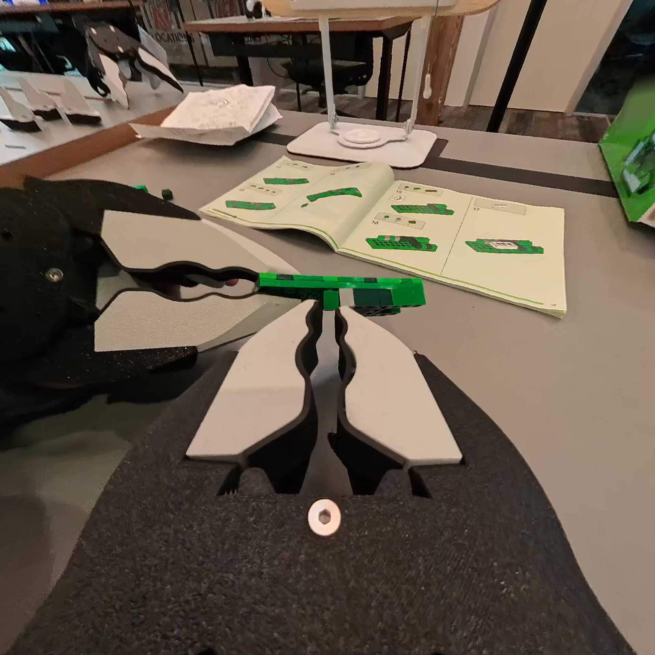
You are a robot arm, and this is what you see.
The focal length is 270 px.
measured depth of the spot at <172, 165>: 435 mm
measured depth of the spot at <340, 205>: 304 mm
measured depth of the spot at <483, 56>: 2690 mm
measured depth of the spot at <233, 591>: 41 mm
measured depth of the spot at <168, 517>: 53 mm
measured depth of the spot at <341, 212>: 300 mm
